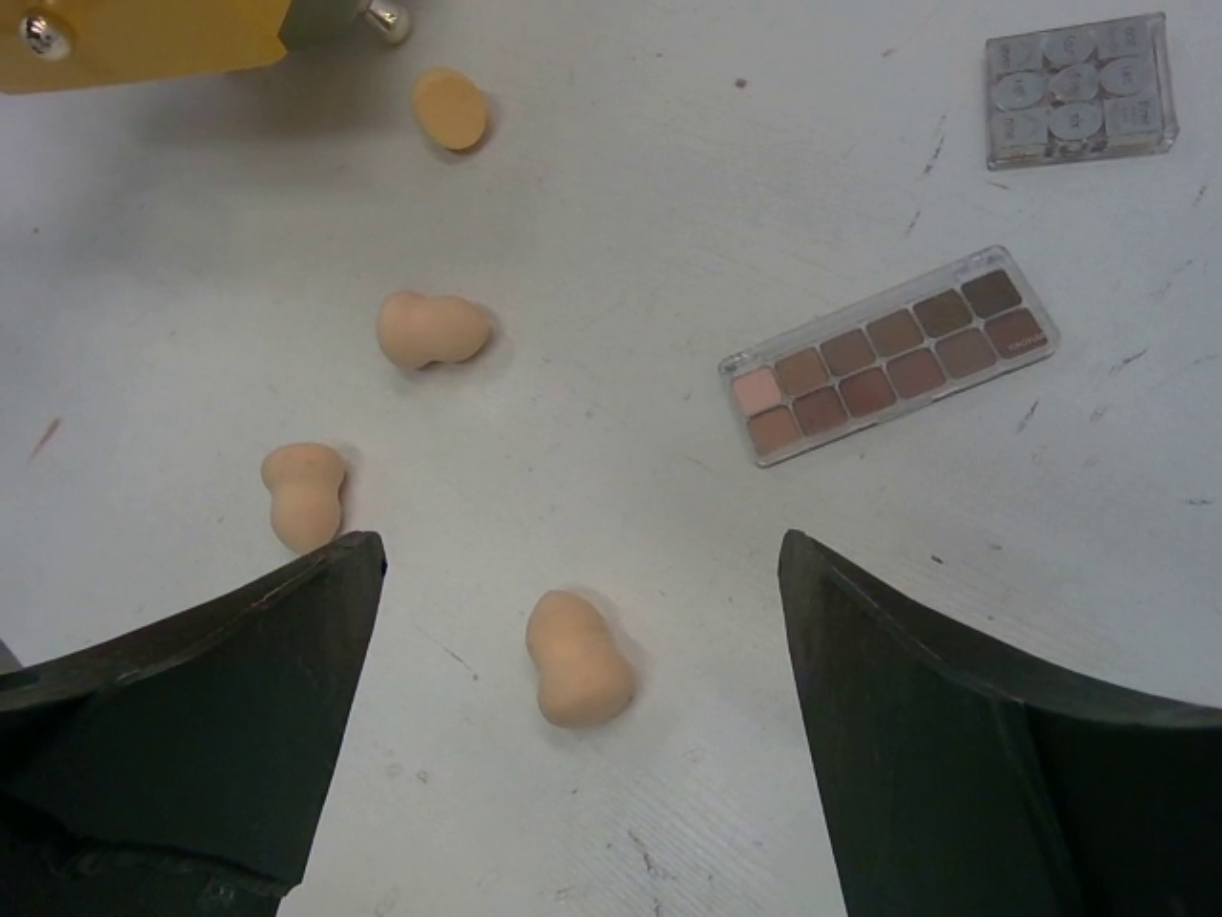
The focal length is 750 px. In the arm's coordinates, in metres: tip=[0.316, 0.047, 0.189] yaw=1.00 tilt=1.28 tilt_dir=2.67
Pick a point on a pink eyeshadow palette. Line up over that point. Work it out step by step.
Pink eyeshadow palette: at (969, 323)
Where the gripper would land: (722, 663)
Offset right in the image ≈ 0.112 m
Offset up in the image ≈ 0.134 m
Image right, in the arm's axes = (cos(yaw), sin(yaw)) = (cos(1.00), sin(1.00)) = (0.540, 0.841)
Image up, in the arm's axes = (-sin(yaw), cos(yaw)) = (-0.841, 0.540)
Move = offset right × image right + offset up × image up = 0.112 × (0.540, 0.841) + 0.134 × (-0.841, 0.540) = (-0.052, 0.167) m
New position = tip + move = (0.316, 0.047) + (-0.052, 0.167) = (0.264, 0.214) m
Distance to move = √((-0.052)² + 0.167²) = 0.175 m
Lined up to begin with (within 0.02 m)? 0.175 ≥ 0.02, so no
